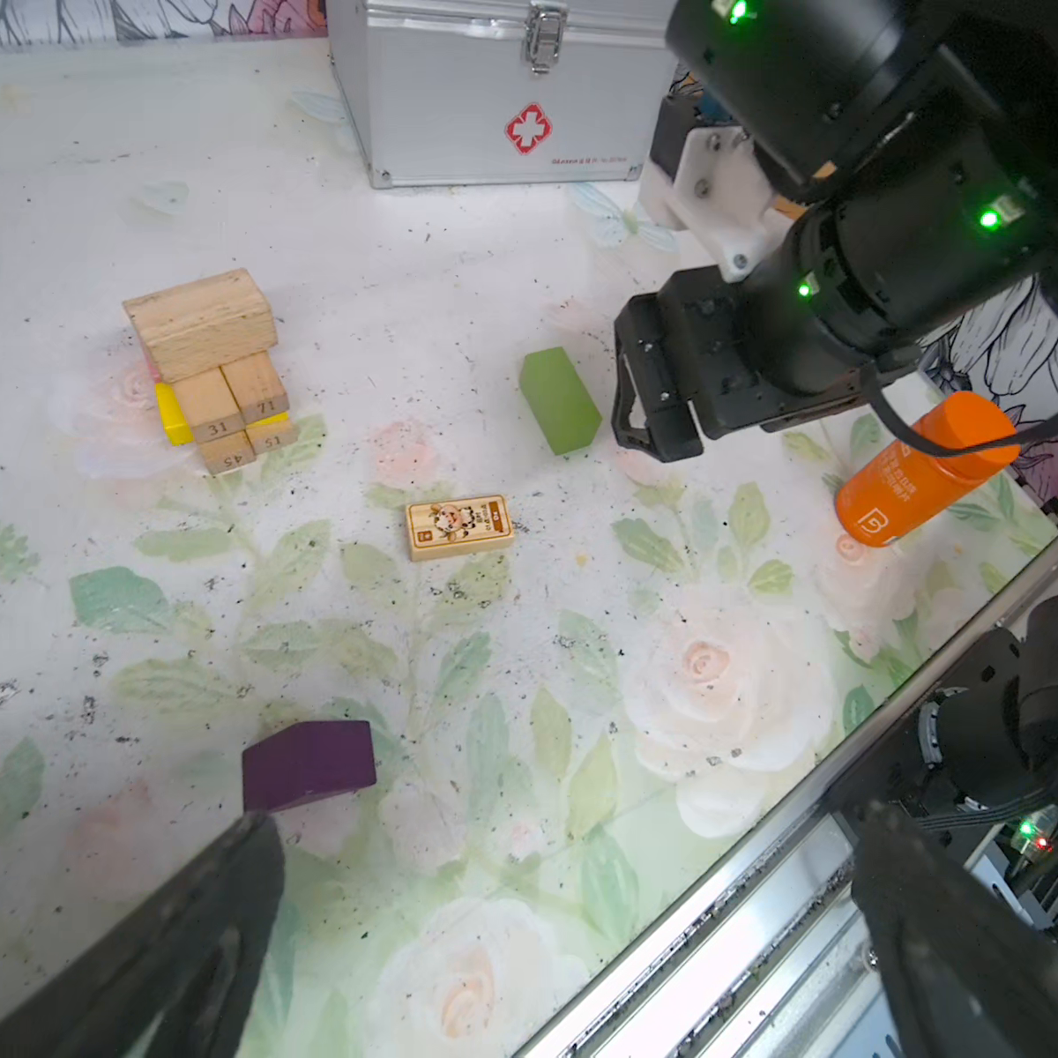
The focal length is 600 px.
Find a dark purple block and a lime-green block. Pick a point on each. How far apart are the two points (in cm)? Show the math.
Dark purple block: pixel (310, 764), depth ≈ 26.4 cm
Lime-green block: pixel (562, 398), depth ≈ 39.3 cm
Offset in the image plane ≈ 20.5 cm
Depth offset = 39.3 - 26.4 = 12.9 cm
Total distance = sqrt(offset in the image plane^2 + depth offset^2) = sqrt(20.5^2 + 12.9^2) = 24.2 cm
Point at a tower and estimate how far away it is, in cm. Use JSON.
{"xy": [213, 368], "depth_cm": 32.0}
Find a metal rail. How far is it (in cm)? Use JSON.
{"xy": [703, 937], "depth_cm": 29.6}
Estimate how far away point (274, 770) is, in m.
0.267
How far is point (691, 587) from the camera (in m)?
0.385
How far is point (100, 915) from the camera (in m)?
0.245
